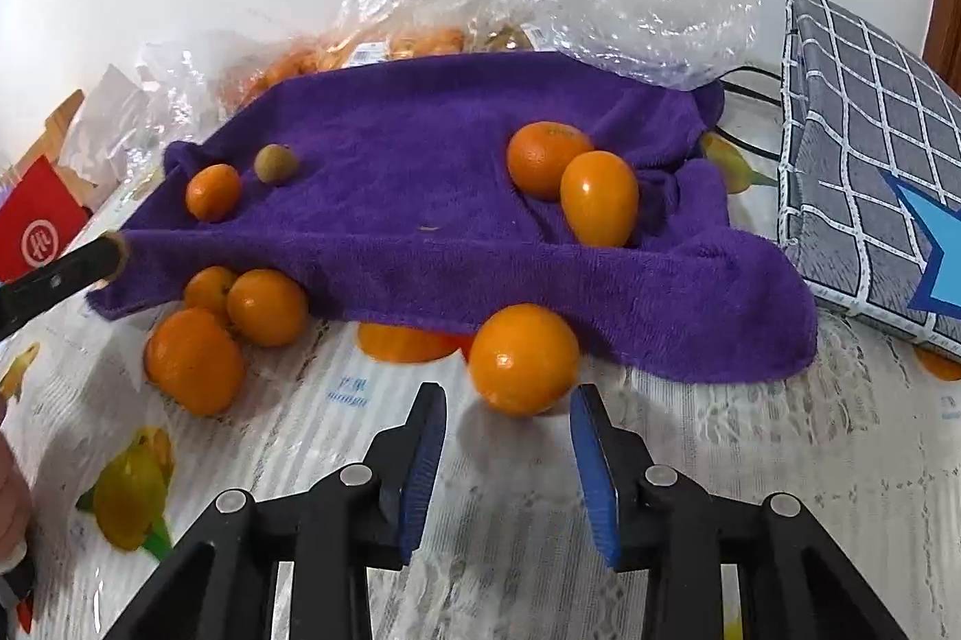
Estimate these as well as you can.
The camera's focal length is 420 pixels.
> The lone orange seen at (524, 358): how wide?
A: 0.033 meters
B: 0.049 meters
A
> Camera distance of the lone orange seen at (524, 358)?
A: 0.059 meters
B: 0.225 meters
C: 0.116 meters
C
